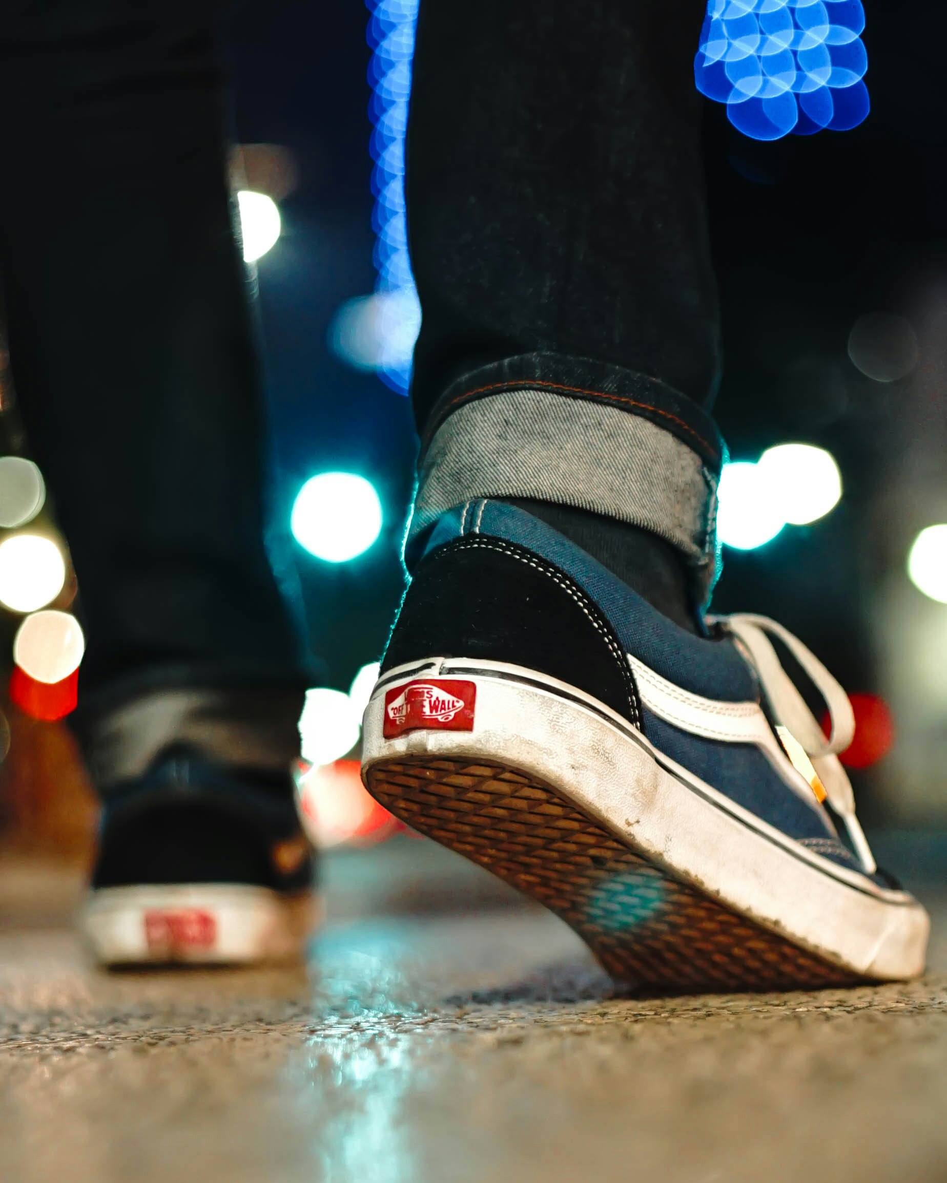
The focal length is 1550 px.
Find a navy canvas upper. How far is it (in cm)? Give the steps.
Location: (669, 664)
Endpoints: (491, 501), (850, 863)
Size in pixels = sqrt((850 - 491)^2 + (863 - 501)^2) = 510 px
True size: about 18.2 cm
Distance from the camera = focal length * true size / size in pixels = 1550 * 18.2 / 510 = 55.3 cm
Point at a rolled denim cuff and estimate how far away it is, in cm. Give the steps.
Location: (577, 451)
Endpoints: (430, 427), (719, 474)
Size in pixels = sqrt((719 - 430)^2 + (474 - 427)^2) = 293 px
True size: about 10.4 cm
Distance from the camera = focal length * true size / size in pixels = 1550 * 10.4 / 293 = 55.0 cm
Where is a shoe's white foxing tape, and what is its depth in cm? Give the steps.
Location: (198, 924)
Endpoints: (79, 926), (318, 922)
Size in pixels = sqrt((318 - 79)^2 + (926 - 922)^2) = 239 px
True size: about 10.9 cm
Distance from the camera = focal length * true size / size in pixels = 1550 * 10.9 / 239 = 70.7 cm
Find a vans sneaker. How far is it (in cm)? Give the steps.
Location: (632, 770)
Endpoints: (405, 600), (917, 974)
Size in pixels = sqrt((917 - 405)^2 + (974 - 600)^2) = 634 px
True size: about 21.8 cm
Distance from the camera = focal length * true size / size in pixels = 1550 * 21.8 / 634 = 53.3 cm
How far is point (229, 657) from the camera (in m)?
0.80
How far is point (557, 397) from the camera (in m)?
0.55
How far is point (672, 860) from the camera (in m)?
0.52
